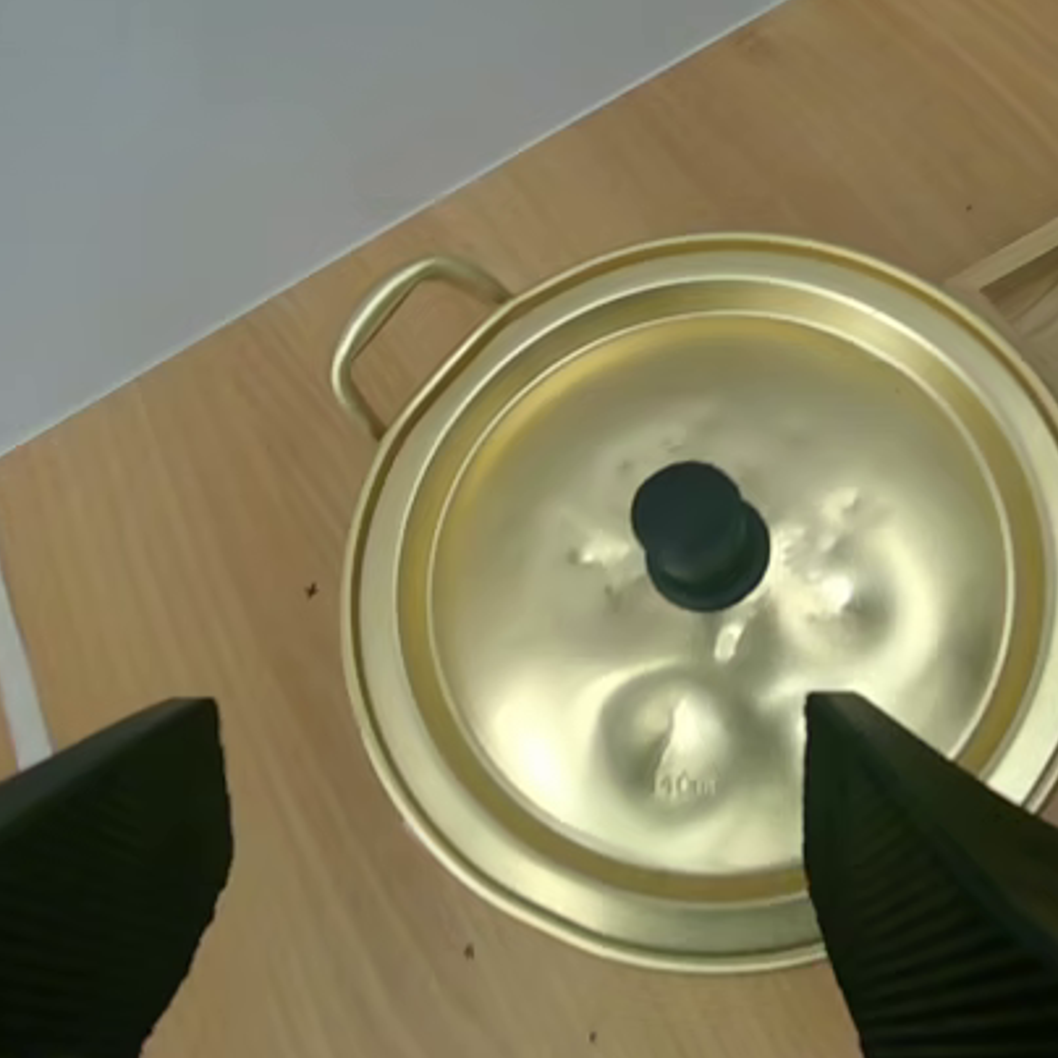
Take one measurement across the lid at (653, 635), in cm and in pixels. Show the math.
Actual span ≈ 16.8 cm
Edges: (402, 806), (1032, 378)
Span in the image = √((1032 - 402)² + (806 - 378)²) = 762 px
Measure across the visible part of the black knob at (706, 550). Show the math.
Actual span ≈ 3.4 cm
Edges: (665, 467), (733, 603)
Span in the image = √((733 - 665)² + (603 - 467)²) = 152 px
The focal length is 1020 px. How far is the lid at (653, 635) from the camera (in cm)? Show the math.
Distance from the camera = focal length · actual span / span in the image = 1020 · 16.8 / 762 = 22.5 cm
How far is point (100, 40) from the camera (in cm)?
27.1
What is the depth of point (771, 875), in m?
0.203
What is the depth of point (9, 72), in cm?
26.6
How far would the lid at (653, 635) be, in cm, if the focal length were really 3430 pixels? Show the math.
Distance from the camera = focal length · actual span / span in the image = 3430 · 16.8 / 762 = 75.6 cm
